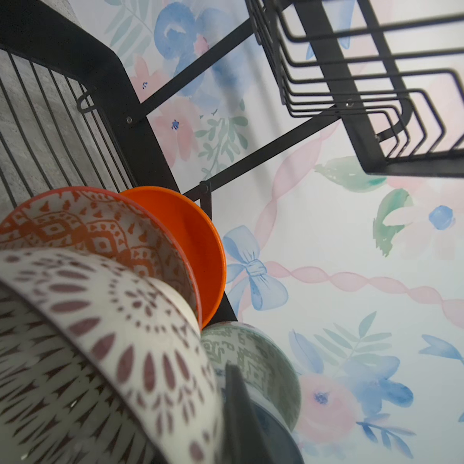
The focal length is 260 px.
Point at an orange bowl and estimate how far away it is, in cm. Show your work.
Location: (173, 208)
Endpoints: (153, 186), (221, 299)
Span in pixels = sqrt((221 - 153)^2 + (299 - 186)^2) = 132 px
Actual span: about 9.1 cm
Depth = focal length * actual span / span in pixels = 260 * 9.1 / 132 = 17.9 cm
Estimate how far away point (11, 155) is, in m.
0.20
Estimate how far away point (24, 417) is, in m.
0.11
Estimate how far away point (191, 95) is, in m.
0.37
